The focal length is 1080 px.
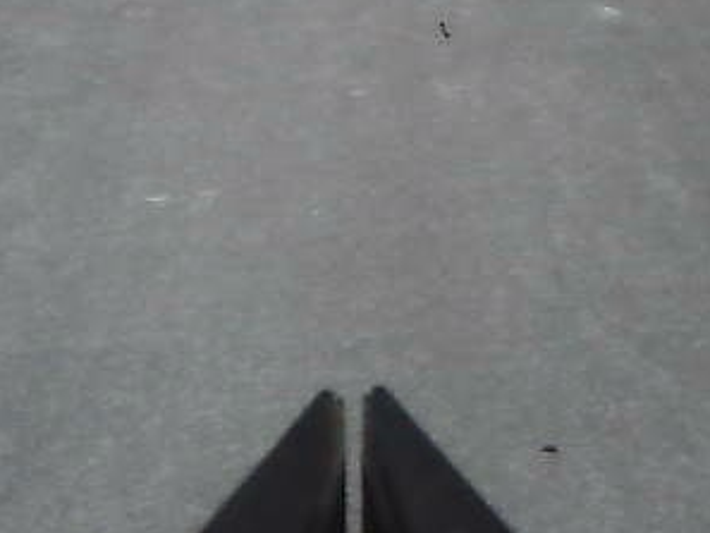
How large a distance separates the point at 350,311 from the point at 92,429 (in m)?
0.08

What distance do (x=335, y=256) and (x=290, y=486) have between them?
0.25 metres

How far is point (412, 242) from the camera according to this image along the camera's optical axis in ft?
1.15

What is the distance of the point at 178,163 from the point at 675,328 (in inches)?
7.16

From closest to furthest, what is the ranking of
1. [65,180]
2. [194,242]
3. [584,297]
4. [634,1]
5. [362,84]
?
[584,297] < [194,242] < [65,180] < [362,84] < [634,1]

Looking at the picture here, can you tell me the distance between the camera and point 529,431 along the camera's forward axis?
0.938ft

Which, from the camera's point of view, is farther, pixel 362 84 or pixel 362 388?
pixel 362 84

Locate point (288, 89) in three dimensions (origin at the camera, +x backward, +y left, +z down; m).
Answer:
(-0.432, 0.027, -0.071)

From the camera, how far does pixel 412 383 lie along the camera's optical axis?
301mm

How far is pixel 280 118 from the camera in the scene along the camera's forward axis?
41.5 cm

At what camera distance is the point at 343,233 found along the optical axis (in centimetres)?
35.6

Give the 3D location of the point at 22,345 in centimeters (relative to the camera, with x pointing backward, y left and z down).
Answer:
(-31.6, 9.5, 2.2)

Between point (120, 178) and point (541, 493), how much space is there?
0.19 metres

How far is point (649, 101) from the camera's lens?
41.9cm

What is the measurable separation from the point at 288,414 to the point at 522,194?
0.414ft

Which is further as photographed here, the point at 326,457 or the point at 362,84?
the point at 362,84

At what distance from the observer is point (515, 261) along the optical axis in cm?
34.2

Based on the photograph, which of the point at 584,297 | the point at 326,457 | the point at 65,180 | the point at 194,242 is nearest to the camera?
the point at 326,457

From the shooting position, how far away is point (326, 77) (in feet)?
1.45

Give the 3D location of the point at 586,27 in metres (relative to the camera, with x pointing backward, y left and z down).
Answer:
(-0.472, -0.102, -0.106)

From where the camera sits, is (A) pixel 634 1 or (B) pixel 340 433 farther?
(A) pixel 634 1

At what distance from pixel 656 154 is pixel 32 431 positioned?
9.14 inches

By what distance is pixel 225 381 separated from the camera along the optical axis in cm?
30.3
